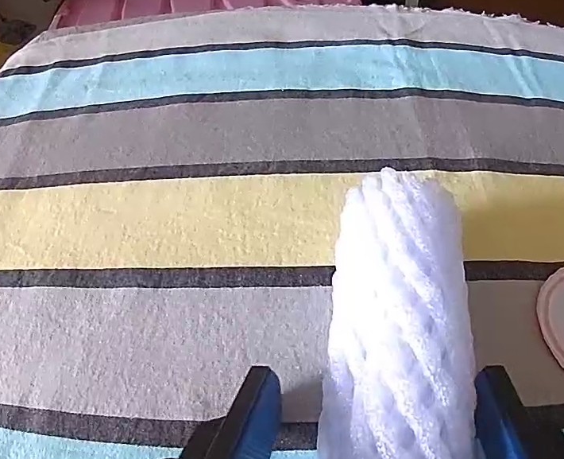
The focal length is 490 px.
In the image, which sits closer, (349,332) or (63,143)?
(349,332)

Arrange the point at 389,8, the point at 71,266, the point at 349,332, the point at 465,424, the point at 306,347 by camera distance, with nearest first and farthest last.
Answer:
the point at 465,424 → the point at 349,332 → the point at 306,347 → the point at 71,266 → the point at 389,8

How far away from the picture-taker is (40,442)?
4.83 inches

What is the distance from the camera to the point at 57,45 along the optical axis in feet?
0.939

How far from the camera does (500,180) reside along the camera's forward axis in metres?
0.177

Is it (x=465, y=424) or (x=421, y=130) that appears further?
(x=421, y=130)

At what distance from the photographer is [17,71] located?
27.2 centimetres

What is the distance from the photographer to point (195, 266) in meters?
0.161

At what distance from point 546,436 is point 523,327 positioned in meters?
0.064

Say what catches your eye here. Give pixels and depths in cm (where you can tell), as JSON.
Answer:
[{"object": "striped tablecloth", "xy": [146, 250], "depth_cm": 16.7}, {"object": "white foam net sleeve", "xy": [402, 371]}]

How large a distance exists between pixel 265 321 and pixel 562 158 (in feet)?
0.470

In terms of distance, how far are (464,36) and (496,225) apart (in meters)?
0.150

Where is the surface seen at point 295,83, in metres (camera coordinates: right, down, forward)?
(0.005, -0.070, 0.229)

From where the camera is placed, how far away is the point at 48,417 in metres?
0.128

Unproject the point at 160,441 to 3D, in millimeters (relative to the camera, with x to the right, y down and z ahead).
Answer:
(-35, 57, 122)

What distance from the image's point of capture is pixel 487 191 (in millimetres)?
174

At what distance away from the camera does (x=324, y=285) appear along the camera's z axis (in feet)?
0.497

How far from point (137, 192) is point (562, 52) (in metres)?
0.250
